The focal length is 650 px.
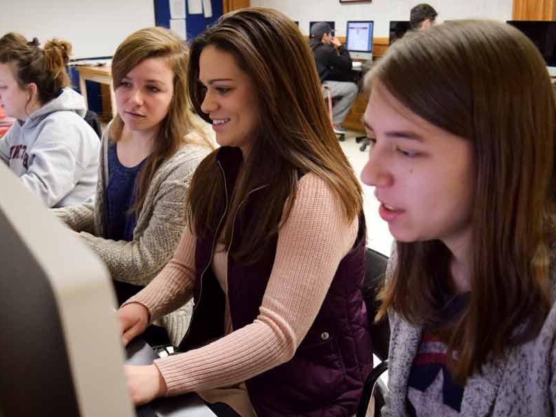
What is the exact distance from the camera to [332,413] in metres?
1.23

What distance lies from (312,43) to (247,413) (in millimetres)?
5825

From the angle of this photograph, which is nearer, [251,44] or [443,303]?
[443,303]

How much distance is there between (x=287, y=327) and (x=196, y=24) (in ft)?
27.2

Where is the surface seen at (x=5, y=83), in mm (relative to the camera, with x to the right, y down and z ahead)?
(-998, -459, 2325)

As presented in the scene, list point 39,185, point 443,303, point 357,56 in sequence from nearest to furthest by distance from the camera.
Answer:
point 443,303, point 39,185, point 357,56

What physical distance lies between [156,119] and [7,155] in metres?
1.04

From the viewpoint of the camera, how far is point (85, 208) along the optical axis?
6.85ft

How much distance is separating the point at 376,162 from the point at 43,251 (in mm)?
568

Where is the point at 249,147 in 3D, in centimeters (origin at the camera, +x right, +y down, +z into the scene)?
(-6, -13, 134)

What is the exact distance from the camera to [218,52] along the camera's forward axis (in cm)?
130

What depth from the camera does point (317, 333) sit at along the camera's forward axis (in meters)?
1.24

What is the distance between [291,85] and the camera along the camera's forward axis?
127 centimetres

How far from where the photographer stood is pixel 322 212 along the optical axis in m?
1.20

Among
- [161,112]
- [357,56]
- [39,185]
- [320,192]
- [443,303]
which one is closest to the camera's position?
[443,303]

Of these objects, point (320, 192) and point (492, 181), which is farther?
point (320, 192)

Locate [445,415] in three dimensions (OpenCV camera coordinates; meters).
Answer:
(0.24, 0.30, 0.96)

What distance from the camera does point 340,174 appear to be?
127 centimetres

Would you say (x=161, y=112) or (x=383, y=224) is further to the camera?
(x=383, y=224)

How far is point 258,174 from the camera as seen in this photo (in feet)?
4.19

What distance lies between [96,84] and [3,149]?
6142 mm

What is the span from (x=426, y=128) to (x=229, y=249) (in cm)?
59

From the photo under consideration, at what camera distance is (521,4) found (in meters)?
5.54
